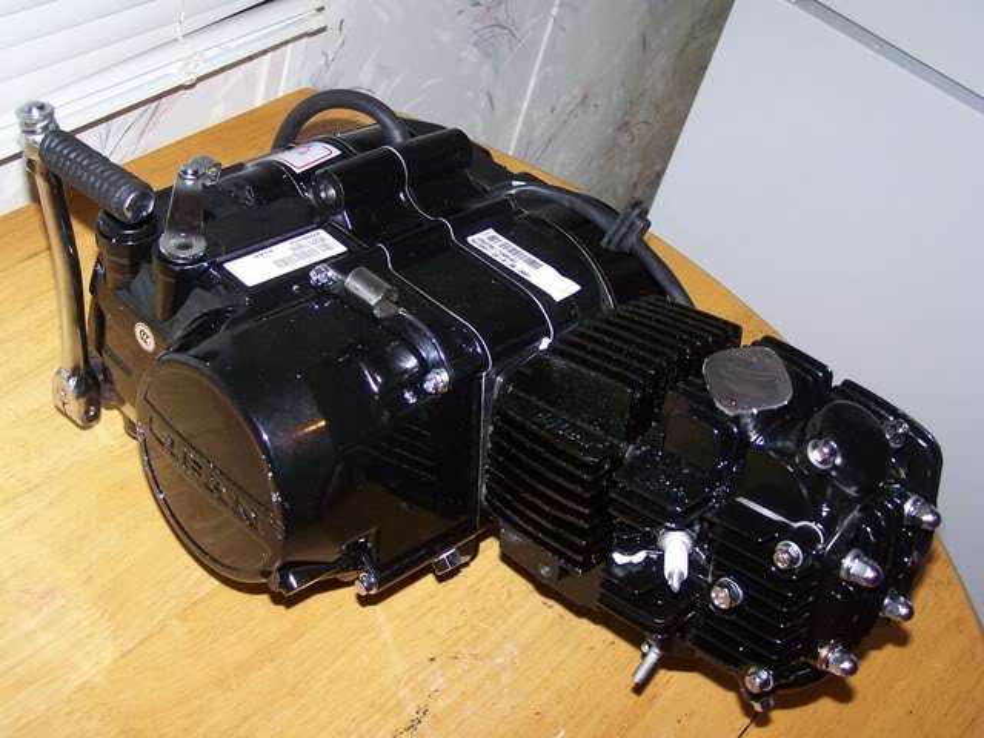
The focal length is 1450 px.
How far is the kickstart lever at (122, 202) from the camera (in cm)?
75.6
